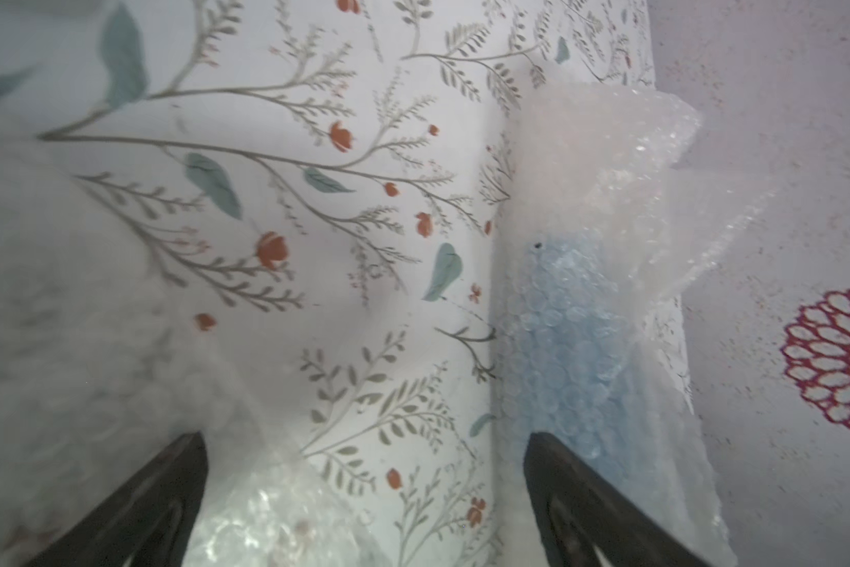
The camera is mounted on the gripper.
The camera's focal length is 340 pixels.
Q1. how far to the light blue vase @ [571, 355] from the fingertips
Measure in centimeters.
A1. Close to 11.4 centimeters.

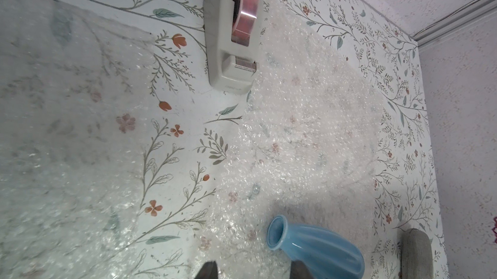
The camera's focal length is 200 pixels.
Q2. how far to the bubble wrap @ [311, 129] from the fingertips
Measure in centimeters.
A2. Close to 24.3 centimeters.

